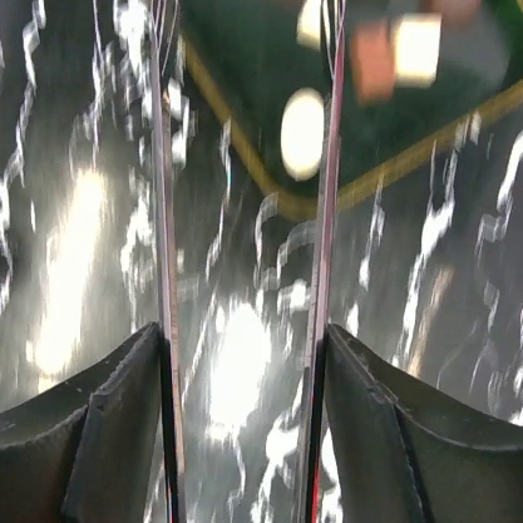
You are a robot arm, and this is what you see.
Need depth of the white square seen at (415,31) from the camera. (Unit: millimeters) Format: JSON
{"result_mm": 284}
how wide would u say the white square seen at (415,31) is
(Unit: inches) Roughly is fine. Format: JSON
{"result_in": 1}
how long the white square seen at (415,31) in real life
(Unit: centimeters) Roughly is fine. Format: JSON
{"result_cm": 4}
